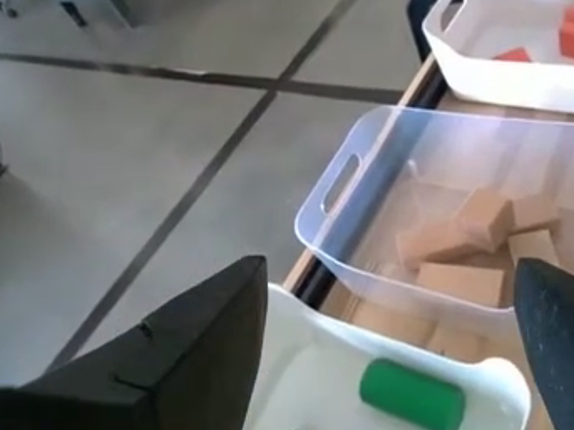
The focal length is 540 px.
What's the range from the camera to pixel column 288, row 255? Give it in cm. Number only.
173.0

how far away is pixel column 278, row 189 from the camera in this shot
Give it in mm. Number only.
1961

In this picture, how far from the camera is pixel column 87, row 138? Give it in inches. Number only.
112.3

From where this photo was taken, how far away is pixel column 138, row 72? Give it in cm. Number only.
312.7

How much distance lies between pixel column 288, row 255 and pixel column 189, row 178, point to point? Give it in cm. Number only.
70.9

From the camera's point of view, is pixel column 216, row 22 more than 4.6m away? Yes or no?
No.

